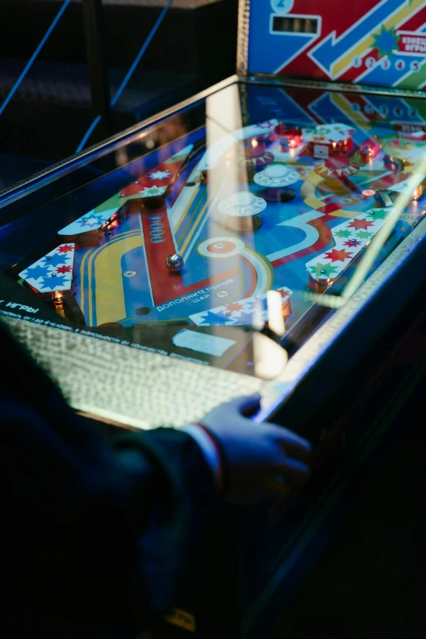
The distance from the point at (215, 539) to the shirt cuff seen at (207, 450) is 4.9 inches.
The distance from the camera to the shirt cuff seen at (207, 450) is 36.3 inches.
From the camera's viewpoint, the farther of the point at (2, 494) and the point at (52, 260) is the point at (52, 260).
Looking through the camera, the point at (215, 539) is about 39.3 inches away.
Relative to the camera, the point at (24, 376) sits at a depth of 31.9 inches.
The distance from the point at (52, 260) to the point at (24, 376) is 19.5 inches.
